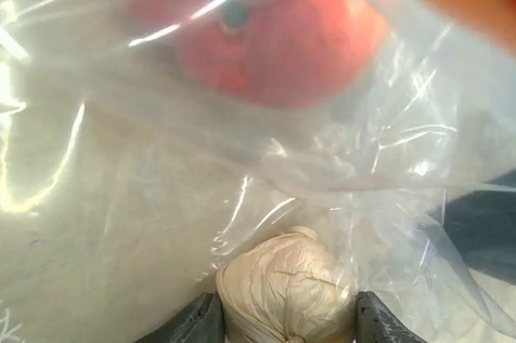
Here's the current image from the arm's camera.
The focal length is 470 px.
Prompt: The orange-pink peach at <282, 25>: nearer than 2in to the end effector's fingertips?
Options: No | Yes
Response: No

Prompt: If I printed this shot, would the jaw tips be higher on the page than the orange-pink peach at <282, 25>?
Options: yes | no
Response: no

